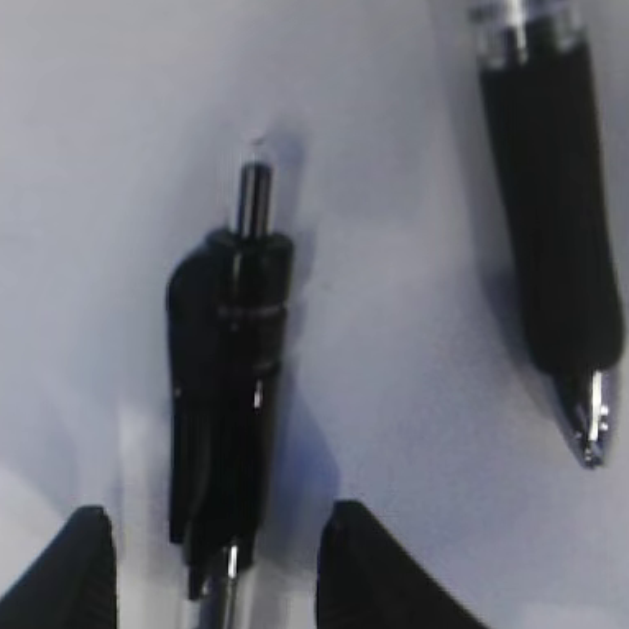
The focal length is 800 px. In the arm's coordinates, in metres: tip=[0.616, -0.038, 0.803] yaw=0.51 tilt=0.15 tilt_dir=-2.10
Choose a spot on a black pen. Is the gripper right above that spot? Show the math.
Black pen: at (534, 53)
Spot straight below the gripper: (210, 526)
Gap right in the picture ≈ 0.034 m
Gap up in the picture ≈ 0.068 m
Picture right, in the arm's axes = (cos(yaw), sin(yaw)) = (cos(0.51), sin(0.51)) = (0.873, 0.488)
Picture up, in the arm's axes = (-sin(yaw), cos(yaw)) = (-0.488, 0.873)
Move = gap right * picture right + gap up * picture up = 0.034 * (0.873, 0.488) + 0.068 * (-0.488, 0.873) = (-0.004, 0.076) m
Target = tip + move = (0.616, -0.038) + (-0.004, 0.076) = (0.612, 0.038) m
Length of the move = sqrt((-0.004)^2 + 0.076^2) = 0.076 m
Lined up (within 0.02 m)? 0.076 >= 0.02, so no
